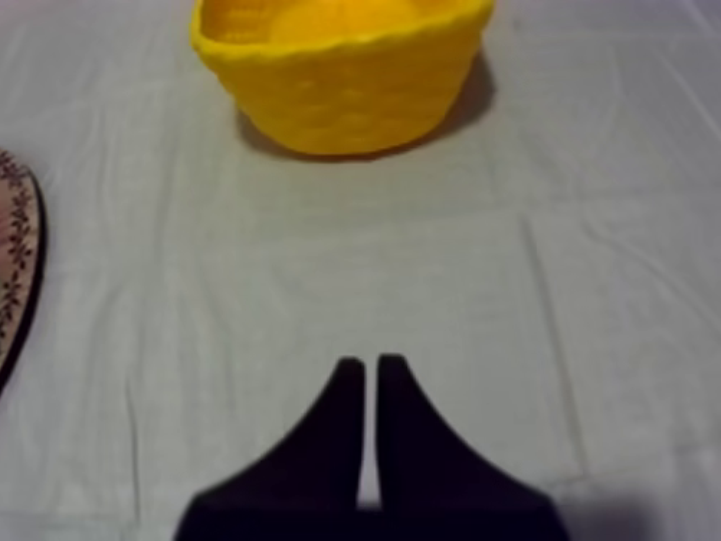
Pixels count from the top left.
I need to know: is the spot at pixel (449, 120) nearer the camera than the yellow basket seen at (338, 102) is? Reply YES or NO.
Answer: NO
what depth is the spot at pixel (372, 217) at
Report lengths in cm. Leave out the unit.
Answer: 34.9
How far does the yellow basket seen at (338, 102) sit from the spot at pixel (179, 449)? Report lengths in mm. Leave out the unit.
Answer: 216
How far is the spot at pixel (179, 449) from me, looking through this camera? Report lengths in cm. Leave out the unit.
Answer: 28.8
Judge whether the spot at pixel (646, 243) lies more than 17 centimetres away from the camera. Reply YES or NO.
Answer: YES
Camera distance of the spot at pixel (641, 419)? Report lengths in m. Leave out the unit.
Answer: 0.268
